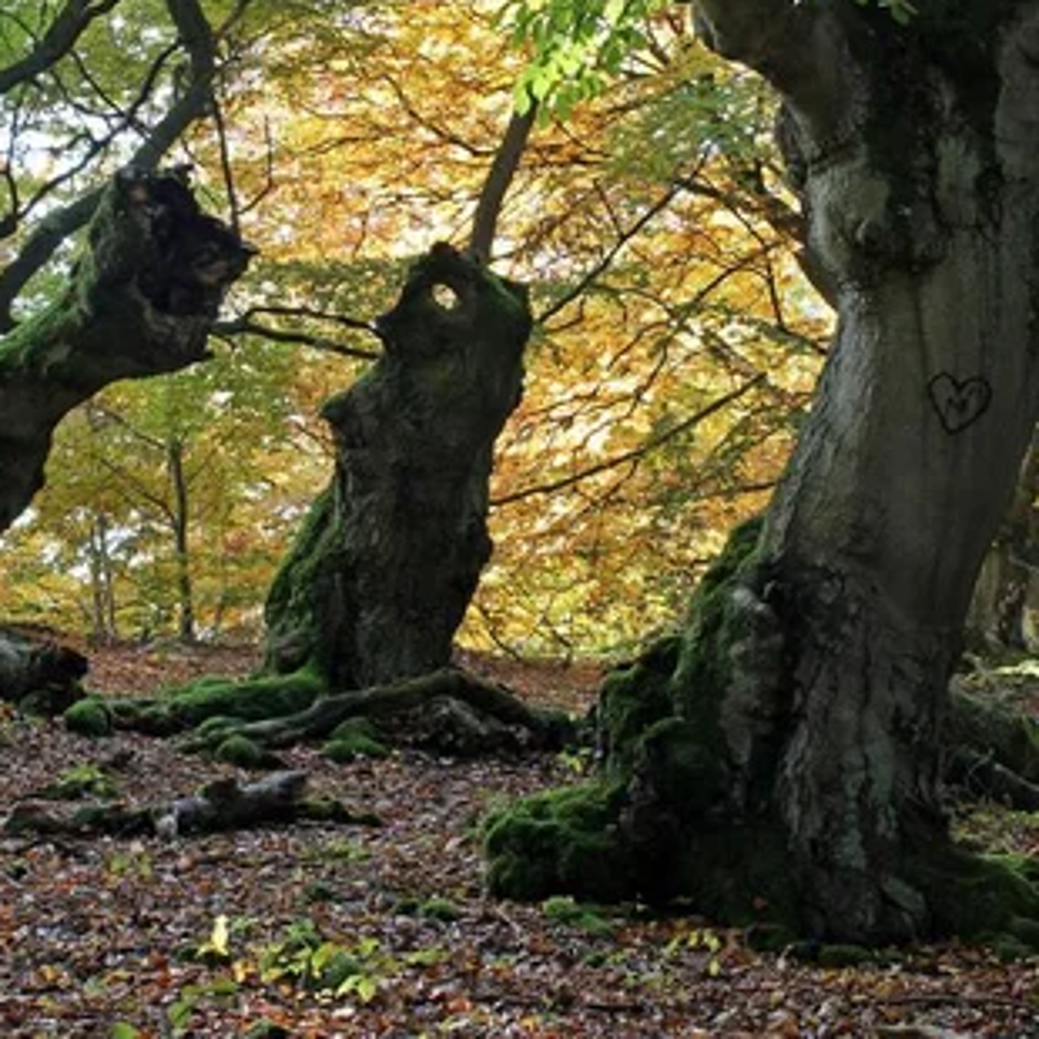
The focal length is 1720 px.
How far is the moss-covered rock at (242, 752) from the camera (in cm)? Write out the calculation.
Edges: (214, 744), (282, 764)
Real span ≈ 36.9 cm
Span in the image = √((282 - 214)² + (764 - 744)²) = 71 px
Distance from the camera = focal length · real span / span in the image = 1720 · 36.9 / 71 = 893.9 cm
